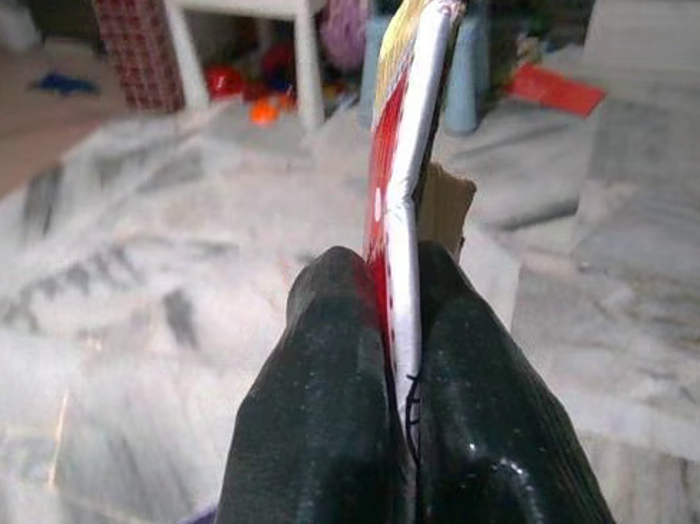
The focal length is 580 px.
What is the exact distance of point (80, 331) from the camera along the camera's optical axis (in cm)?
105.3

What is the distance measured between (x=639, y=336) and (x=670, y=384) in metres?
0.10

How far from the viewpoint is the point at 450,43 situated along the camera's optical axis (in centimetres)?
6.4

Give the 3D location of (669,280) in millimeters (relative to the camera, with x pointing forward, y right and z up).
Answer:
(1113, 604, -34)

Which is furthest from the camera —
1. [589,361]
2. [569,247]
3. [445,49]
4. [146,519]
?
[569,247]

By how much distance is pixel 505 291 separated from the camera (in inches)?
43.26

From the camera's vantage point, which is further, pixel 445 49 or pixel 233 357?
pixel 233 357

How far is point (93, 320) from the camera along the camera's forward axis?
1.07 meters

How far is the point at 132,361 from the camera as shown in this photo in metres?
1.00

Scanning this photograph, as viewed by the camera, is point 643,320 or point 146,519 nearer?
point 146,519

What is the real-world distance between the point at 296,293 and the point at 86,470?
0.94m

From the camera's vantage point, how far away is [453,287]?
0.07 meters

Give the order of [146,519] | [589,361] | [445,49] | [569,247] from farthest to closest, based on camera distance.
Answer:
1. [569,247]
2. [589,361]
3. [146,519]
4. [445,49]

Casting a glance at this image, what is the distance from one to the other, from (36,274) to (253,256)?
45.1 centimetres

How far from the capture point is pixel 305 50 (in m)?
1.43

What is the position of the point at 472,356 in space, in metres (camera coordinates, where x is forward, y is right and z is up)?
(0.063, 0.013, -0.010)

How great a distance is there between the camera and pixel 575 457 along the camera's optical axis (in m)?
0.06

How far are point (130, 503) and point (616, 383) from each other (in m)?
0.77

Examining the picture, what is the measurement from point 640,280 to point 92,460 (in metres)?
1.01

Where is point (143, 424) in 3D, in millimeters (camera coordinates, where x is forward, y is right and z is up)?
(918, -331, -260)

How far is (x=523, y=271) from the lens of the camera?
113.6 centimetres

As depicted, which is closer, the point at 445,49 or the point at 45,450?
the point at 445,49

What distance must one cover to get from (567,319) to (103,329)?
0.85 m
